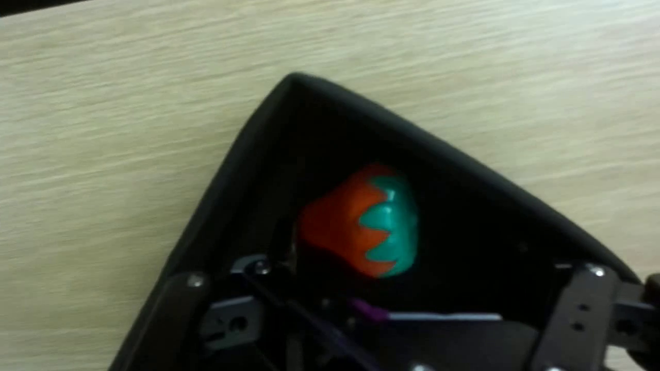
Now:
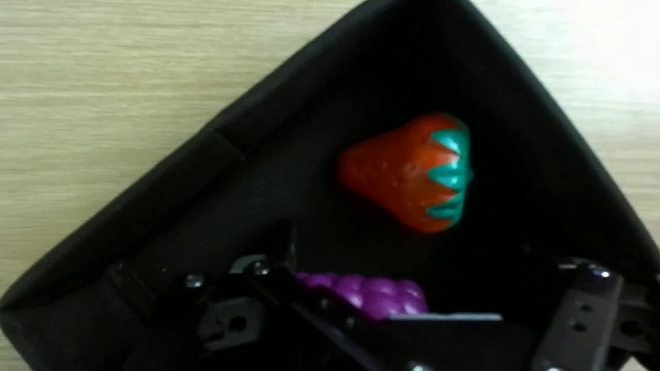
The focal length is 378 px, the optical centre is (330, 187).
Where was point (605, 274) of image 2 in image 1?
on the gripper
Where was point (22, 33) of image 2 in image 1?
[100, 112]
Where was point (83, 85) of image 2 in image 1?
[160, 148]
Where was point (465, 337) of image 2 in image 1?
on the gripper
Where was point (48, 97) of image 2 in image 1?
[134, 164]
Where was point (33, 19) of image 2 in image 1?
[105, 98]
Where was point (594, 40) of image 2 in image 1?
out of view
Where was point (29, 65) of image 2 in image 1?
[112, 139]
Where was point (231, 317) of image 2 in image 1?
on the gripper
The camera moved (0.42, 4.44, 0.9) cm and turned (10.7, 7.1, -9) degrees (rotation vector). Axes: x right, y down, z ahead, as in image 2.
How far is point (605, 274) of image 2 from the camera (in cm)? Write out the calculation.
Match in image 1: it moves with the camera, so can't triangulate
Depth by eye ≈ 11.3 cm
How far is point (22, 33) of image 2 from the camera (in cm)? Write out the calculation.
Match in image 1: (100, 112)
Lens distortion: small
With the camera's turn undone = (100, 112) rotated by (-10.7, -7.1, 9) degrees = (49, 139)
Shift in y = 139 − 33 = 106 px
Pixels from centre = 139 − 187 = -48 px
Depth = (focal length × move down − pixels from centre × move ahead) ÷ shift = (378 × 4.44 − (-48) × 0.9) ÷ 106 = (1678.32 − (-43.2)) ÷ 106 = 1721.52 ÷ 106 = 16.2 cm
